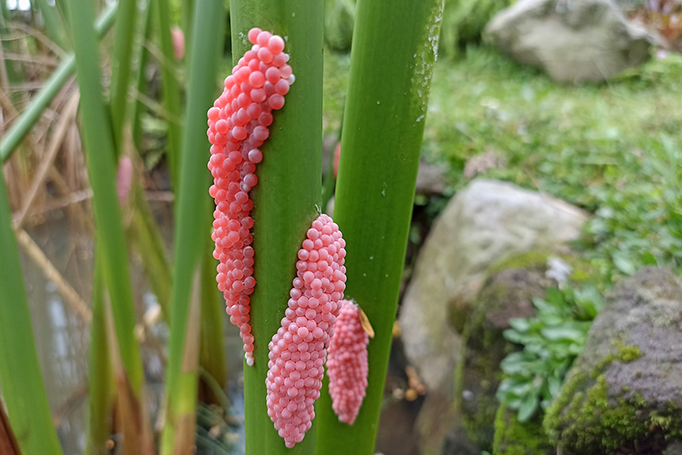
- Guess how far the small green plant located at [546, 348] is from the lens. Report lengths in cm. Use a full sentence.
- Looking through the camera, the small green plant located at [546, 348] is about 59.9 cm away.
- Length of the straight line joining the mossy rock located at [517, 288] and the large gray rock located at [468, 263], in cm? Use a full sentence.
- The straight-line distance between the mossy rock located at [517, 288] and the large gray rock located at [468, 263] is 18.4 cm.
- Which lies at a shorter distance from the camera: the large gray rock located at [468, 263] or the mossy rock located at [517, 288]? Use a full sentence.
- Comparing the large gray rock located at [468, 263] with the mossy rock located at [517, 288], the nearer to the camera is the mossy rock.
